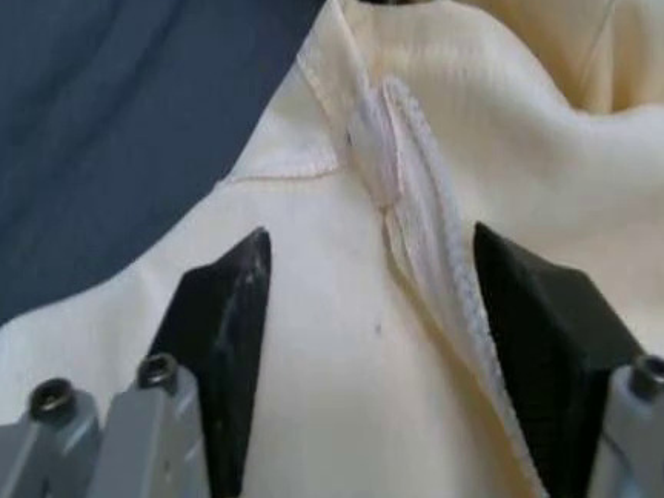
(1) Between the surface at (523,65) and the surface at (527,179), what's the distance?
1: 0.003 m
2: 0.025 m
3: 0.012 m
4: 0.006 m
Solution: 2: 0.025 m
(2) Please compute the straight-line distance between the surface at (511,97) and the surface at (617,265).
1: 0.051 m
2: 0.007 m
3: 0.026 m
4: 0.013 m
Solution: 1: 0.051 m
(3) Find the depth of the surface at (604,152).
1: 0.146 m
2: 0.082 m
Solution: 1: 0.146 m
(4) Calculate the distance from the surface at (626,163) to the surface at (604,152).
Solution: 0.007 m
